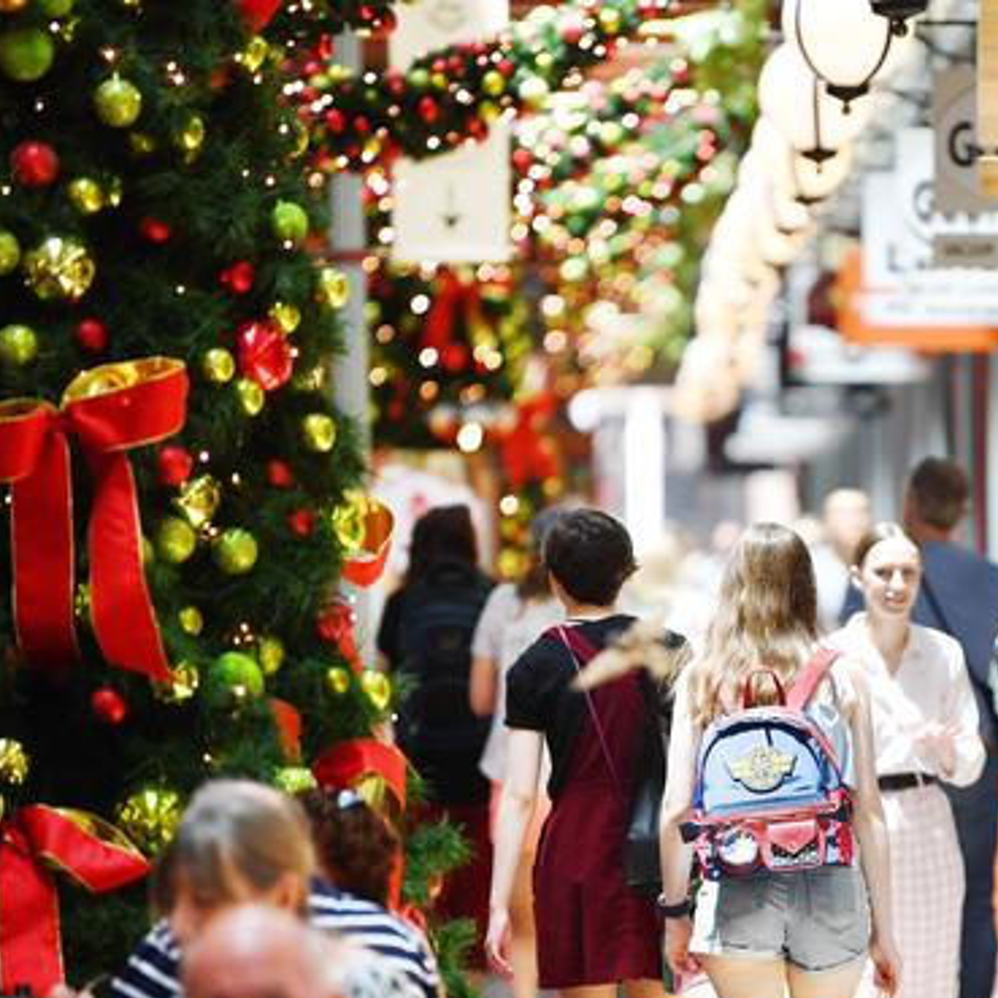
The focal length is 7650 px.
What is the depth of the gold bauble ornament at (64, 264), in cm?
1557.8
